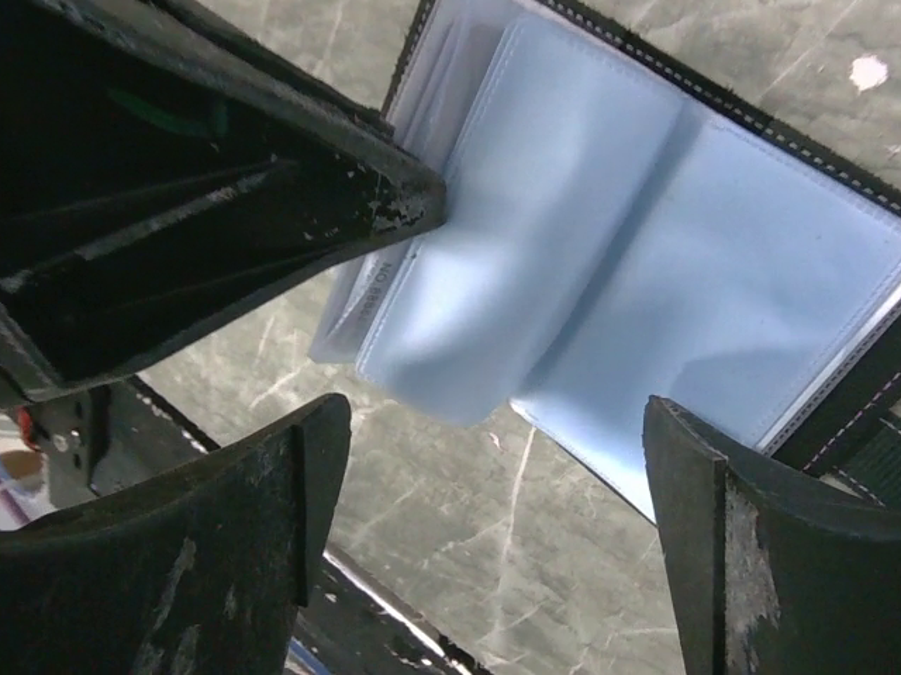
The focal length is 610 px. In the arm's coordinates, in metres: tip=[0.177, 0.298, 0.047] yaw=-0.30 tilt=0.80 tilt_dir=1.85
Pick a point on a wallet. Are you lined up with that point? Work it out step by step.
Wallet: at (668, 256)
Going straight down, the gripper lands at: (533, 389)
Gap right in the picture ≈ 0.033 m
Gap up in the picture ≈ 0.038 m
Picture right, in the arm's axes = (cos(yaw), sin(yaw)) = (cos(-0.30), sin(-0.30)) = (0.955, -0.296)
Picture up, in the arm's axes = (-sin(yaw), cos(yaw)) = (0.296, 0.955)
Move = gap right · picture right + gap up · picture up = 0.033 · (0.955, -0.296) + 0.038 · (0.296, 0.955) = (0.043, 0.027) m
Target = tip + move = (0.177, 0.298) + (0.043, 0.027) = (0.220, 0.325) m
Distance to move = √(0.043² + 0.027²) = 0.051 m
Lined up (within 0.02 m)? 0.051 ≥ 0.02, so no
